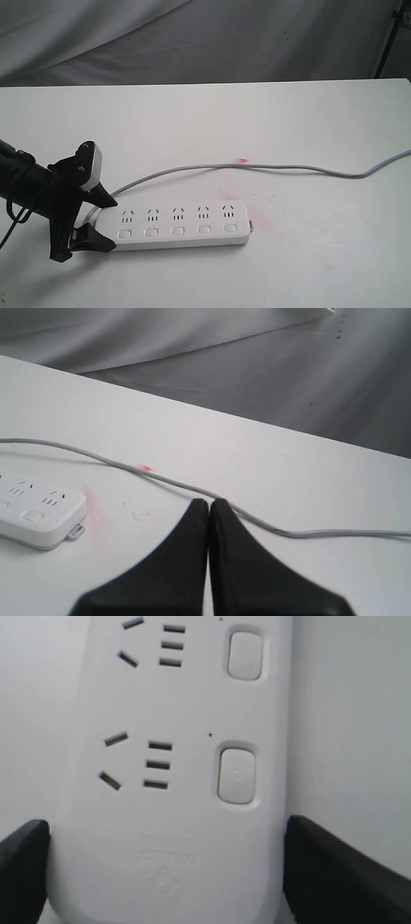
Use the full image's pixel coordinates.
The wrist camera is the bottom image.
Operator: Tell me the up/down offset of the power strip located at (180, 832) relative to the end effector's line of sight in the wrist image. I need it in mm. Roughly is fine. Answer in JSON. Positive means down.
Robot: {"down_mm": -10}
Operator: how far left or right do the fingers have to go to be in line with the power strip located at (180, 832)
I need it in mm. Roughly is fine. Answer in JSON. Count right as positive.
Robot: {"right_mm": 4}
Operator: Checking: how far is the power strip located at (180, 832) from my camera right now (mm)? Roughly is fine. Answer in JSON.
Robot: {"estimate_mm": 116}
